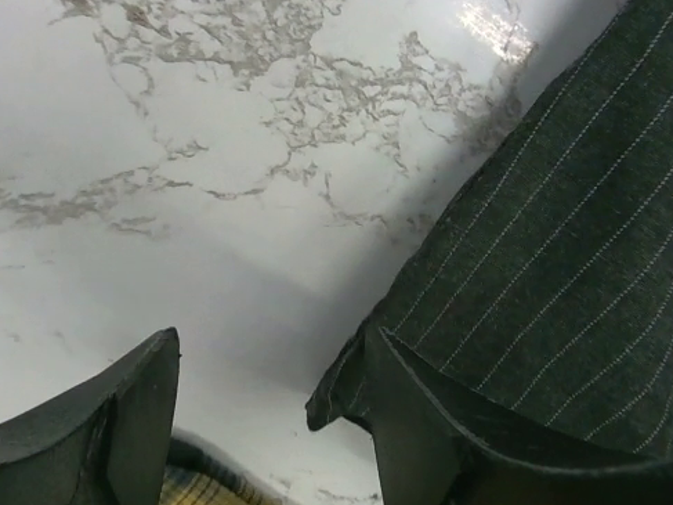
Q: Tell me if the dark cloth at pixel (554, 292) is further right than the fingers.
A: Yes
